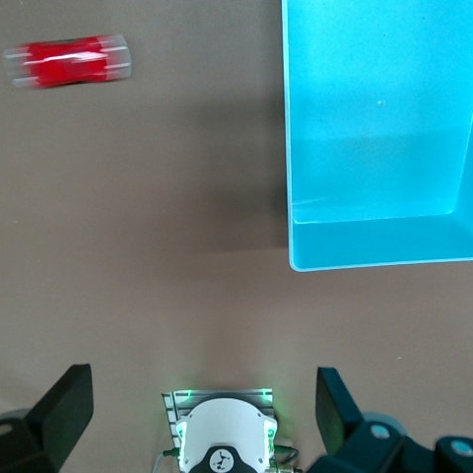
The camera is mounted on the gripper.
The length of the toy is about 15 centimetres.
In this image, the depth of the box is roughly 47 centimetres.
